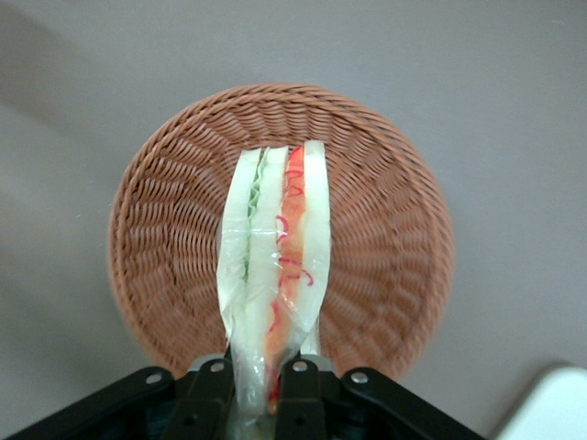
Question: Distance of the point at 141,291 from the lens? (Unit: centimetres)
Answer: 32.8 centimetres

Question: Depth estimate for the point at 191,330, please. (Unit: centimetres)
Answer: 34.9 centimetres

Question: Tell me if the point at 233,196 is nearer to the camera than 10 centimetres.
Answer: No

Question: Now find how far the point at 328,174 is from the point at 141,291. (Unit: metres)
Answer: 0.203 metres

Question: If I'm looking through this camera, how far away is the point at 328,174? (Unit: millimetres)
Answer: 324 millimetres

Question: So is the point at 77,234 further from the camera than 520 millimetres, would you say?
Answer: No

